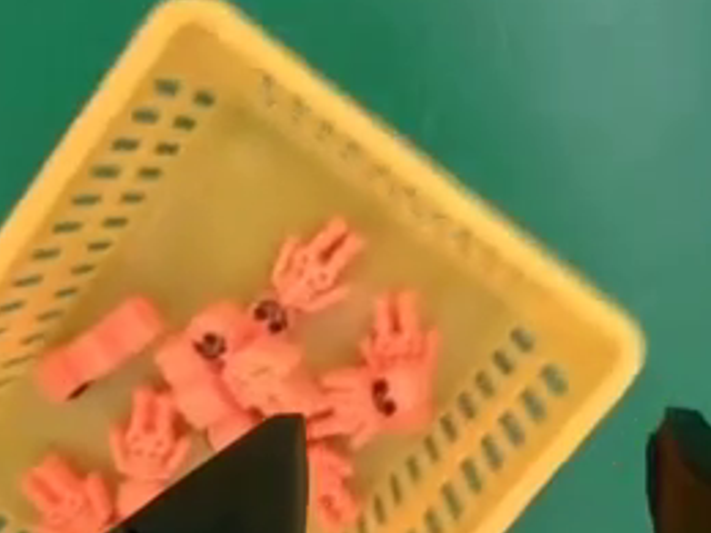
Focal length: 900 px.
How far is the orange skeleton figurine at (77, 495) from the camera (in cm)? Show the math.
Actual size ≈ 1.9 cm
Edges: (35, 509), (108, 486)
Size in the image = sqrt((108 - 35)^2 + (509 - 486)^2) = 77 px
Depth = focal length * actual size / size in the image = 900 * 1.9 / 77 = 22.2 cm
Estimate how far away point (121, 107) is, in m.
0.162
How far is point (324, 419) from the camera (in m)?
0.217
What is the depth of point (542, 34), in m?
0.216
